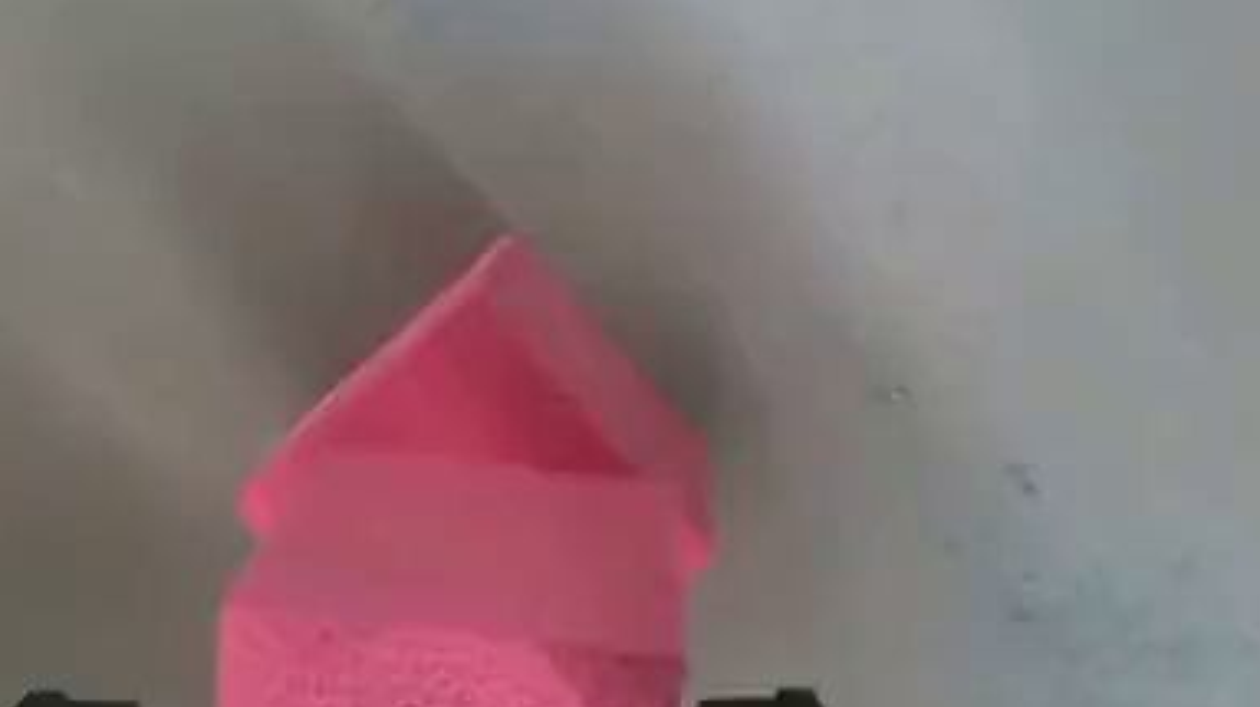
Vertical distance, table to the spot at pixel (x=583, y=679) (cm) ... 12.3
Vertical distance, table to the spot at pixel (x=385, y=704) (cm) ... 12.3
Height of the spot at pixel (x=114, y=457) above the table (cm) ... 0.0
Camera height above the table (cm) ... 26.2
